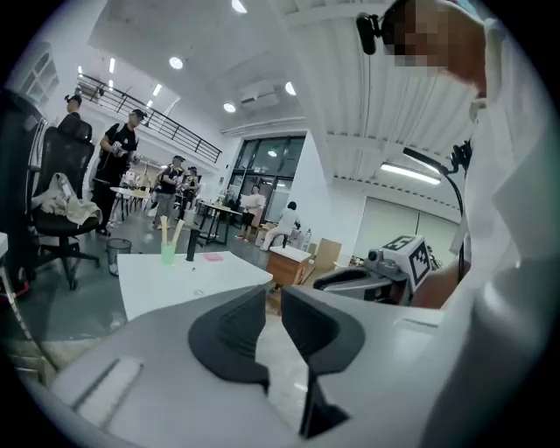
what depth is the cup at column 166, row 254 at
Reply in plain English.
By my estimate, the cup at column 166, row 254 is 0.49 m from the camera.
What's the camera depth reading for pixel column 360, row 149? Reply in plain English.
The distance from the camera to pixel column 360, row 149 is 1.90 m.
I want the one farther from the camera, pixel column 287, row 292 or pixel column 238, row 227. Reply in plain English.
Of the pair pixel column 287, row 292 and pixel column 238, row 227, the one farther out is pixel column 238, row 227.
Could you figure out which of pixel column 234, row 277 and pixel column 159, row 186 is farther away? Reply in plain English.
Of pixel column 234, row 277 and pixel column 159, row 186, the one farther from the camera is pixel column 159, row 186.
